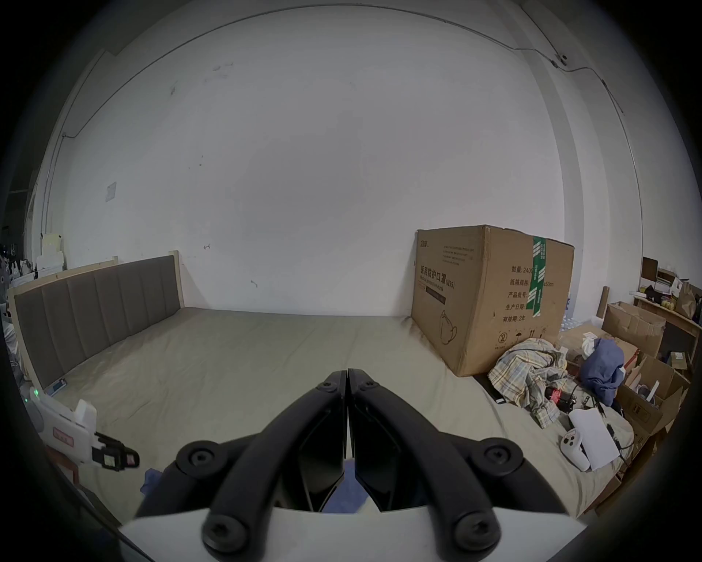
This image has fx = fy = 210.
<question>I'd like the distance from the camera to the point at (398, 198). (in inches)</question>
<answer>41.7 inches or so.</answer>
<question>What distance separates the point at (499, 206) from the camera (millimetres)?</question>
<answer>1045 millimetres from the camera.</answer>
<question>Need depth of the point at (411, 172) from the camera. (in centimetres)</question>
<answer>102.5 centimetres or so.</answer>
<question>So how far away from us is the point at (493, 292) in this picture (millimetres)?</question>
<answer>About 535 millimetres.</answer>
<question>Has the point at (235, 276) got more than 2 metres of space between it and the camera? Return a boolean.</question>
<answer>False</answer>
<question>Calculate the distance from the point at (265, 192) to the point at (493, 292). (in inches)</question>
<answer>Straight line: 45.9 inches.</answer>
